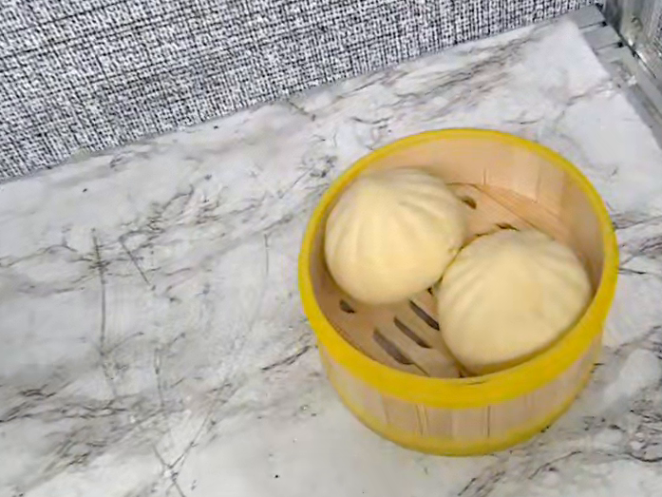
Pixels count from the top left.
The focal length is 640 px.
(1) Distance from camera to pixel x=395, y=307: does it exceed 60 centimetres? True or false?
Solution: false
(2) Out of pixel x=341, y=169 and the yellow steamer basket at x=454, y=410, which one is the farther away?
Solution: pixel x=341, y=169
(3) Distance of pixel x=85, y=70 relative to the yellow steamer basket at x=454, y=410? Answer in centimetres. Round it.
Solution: 38
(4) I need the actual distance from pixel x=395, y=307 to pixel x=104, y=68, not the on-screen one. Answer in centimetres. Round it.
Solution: 30
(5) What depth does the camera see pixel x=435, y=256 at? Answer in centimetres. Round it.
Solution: 33
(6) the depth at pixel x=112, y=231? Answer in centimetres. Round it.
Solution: 48
